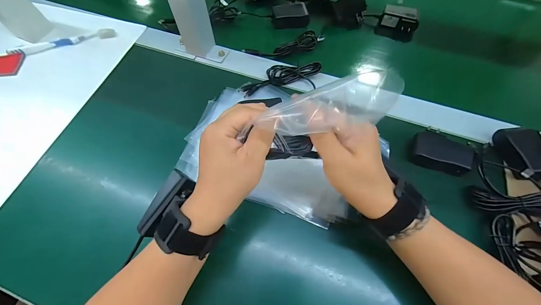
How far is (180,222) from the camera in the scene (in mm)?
208

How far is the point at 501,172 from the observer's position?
0.346 meters

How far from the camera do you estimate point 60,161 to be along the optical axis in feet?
1.263

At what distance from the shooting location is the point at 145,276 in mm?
233

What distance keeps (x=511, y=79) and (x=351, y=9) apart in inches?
55.28

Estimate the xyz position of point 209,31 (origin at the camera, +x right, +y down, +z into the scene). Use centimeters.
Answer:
(-10.8, -21.3, 43.0)

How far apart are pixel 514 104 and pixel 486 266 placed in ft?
5.435

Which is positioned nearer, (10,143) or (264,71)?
(264,71)

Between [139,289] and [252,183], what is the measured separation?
5.78 inches

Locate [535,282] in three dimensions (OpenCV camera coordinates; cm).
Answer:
(28.5, 14.0, 26.2)

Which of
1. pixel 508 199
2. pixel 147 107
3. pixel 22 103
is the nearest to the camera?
pixel 508 199

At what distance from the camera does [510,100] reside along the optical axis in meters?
1.366

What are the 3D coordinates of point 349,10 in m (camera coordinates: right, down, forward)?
(0.162, -0.292, 0.502)

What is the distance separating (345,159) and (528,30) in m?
1.565

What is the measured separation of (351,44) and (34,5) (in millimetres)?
619

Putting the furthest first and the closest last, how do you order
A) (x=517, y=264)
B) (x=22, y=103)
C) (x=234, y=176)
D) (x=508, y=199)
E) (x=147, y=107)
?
(x=22, y=103)
(x=147, y=107)
(x=508, y=199)
(x=517, y=264)
(x=234, y=176)

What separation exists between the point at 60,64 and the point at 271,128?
24.45 inches

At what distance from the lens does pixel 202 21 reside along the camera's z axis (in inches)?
16.03

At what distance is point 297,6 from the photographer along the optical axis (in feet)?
1.624

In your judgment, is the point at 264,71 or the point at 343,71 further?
the point at 343,71

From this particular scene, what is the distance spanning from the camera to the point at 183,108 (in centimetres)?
55.2

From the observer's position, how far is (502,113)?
1.415 m

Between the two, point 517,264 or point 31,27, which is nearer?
point 517,264
